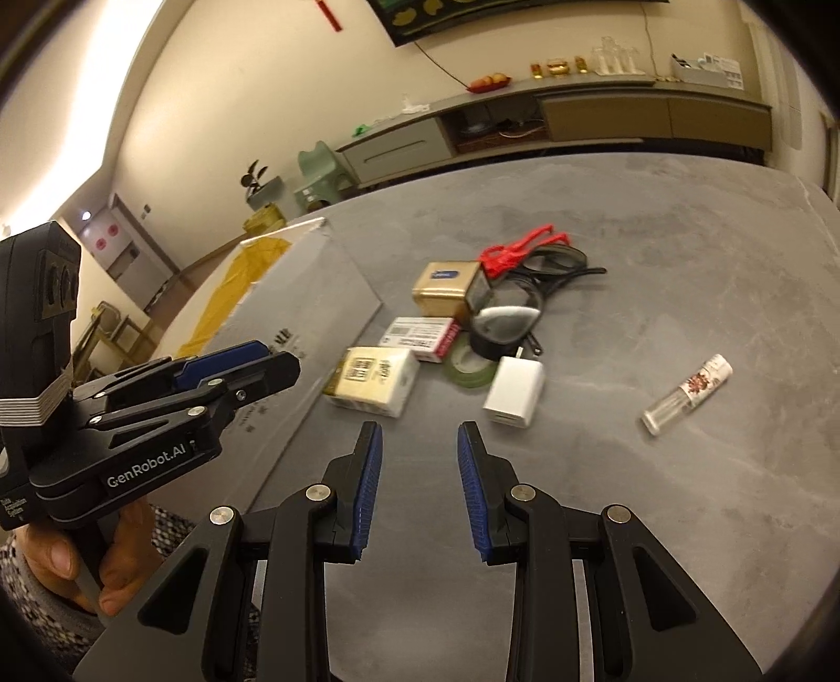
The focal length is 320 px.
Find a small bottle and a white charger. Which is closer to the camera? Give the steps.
Small bottle: pixel (660, 417), depth: about 16.1 cm
White charger: pixel (517, 382), depth: about 20.7 cm
Compare the depths: 16.1 < 20.7
Closer: small bottle
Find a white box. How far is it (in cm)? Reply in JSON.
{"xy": [430, 337], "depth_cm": 27.0}
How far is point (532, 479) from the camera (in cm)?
18.2
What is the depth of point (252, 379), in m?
0.135
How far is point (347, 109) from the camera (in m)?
1.599
